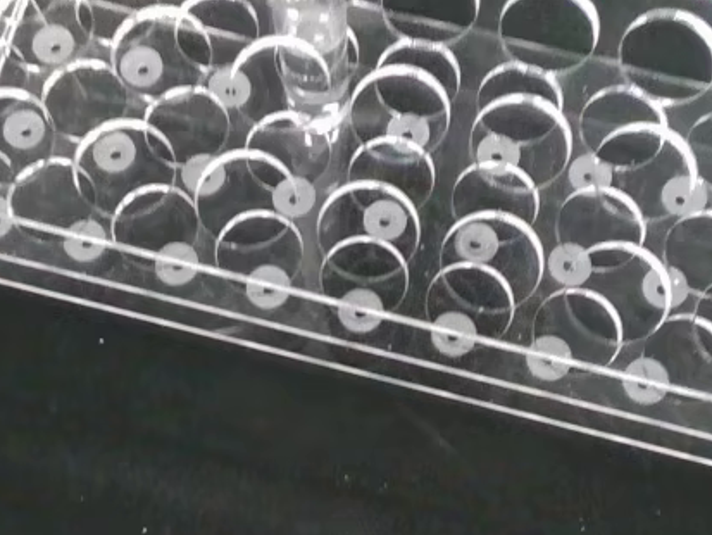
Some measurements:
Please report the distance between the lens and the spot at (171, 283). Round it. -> 10 in
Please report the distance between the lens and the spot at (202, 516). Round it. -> 10 in
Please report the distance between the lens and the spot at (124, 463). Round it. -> 10 in
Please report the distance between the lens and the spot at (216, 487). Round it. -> 10 in
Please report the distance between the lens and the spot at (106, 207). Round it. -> 11 in
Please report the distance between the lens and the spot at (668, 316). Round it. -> 10 in
